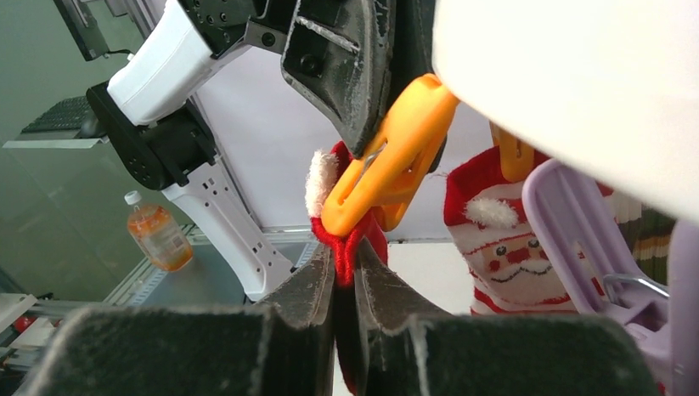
Of pixel (157, 336) and pixel (302, 47), nearest the camera position is pixel (157, 336).
For pixel (371, 232) versus pixel (138, 87), the deeper object is pixel (138, 87).
The range from the camera to pixel (389, 285) is 4 in.
Measured in 3D, the distance from pixel (77, 128) to pixel (302, 47) is 29 in.
Looking at pixel (77, 128) and pixel (132, 302), the camera sits closer to pixel (77, 128).
Measured in 3D, the distance from pixel (157, 336) to pixel (132, 302) is 37 in.
